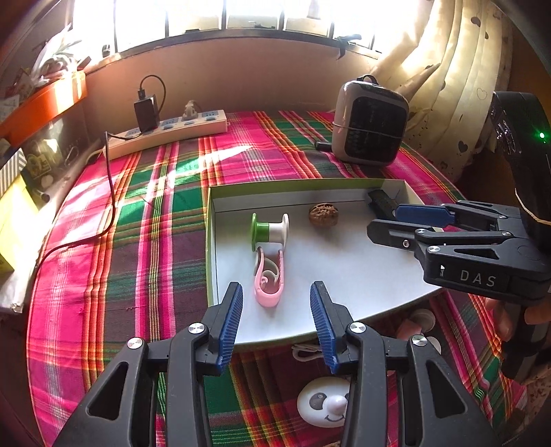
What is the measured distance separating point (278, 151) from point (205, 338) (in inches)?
11.78

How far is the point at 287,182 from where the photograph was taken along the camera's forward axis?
0.209m

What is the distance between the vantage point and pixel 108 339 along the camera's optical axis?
12.3 centimetres

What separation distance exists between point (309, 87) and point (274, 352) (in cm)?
58.5

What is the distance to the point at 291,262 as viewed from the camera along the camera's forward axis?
0.187 metres

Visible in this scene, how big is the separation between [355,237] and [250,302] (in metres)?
0.126

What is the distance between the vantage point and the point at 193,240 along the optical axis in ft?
0.644

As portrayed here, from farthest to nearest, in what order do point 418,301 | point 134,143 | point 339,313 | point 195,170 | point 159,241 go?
point 134,143
point 195,170
point 159,241
point 418,301
point 339,313

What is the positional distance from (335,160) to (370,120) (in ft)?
0.287

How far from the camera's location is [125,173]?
0.880 feet

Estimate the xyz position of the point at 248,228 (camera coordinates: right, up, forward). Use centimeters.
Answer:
(-2.6, 0.5, 20.9)

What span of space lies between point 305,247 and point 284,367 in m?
0.110

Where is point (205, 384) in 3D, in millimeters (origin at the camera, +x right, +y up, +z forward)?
(-50, -108, 118)

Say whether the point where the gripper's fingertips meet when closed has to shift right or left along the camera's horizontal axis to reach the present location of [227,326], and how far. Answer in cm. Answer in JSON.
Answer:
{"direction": "left", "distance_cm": 2.0}

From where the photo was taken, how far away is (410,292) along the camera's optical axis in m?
0.173

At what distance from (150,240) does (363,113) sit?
30.9 cm

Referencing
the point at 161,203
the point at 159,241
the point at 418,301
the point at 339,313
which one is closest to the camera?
the point at 339,313

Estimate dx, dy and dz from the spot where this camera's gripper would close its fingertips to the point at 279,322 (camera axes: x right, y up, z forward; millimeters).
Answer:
(3, -33, 21)

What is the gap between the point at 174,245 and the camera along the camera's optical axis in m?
0.191

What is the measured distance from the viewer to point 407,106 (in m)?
0.229

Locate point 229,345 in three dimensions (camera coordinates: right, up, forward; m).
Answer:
(-0.019, -0.047, 0.079)

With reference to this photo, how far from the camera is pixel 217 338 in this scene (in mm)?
72

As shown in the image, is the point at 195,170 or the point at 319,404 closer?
the point at 319,404

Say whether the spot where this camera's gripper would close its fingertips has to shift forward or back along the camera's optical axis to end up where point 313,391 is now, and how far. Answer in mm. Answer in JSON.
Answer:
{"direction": "back", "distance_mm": 22}

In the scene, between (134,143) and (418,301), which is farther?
(134,143)

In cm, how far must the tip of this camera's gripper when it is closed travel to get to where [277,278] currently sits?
3.1

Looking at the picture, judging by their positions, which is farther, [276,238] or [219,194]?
[219,194]
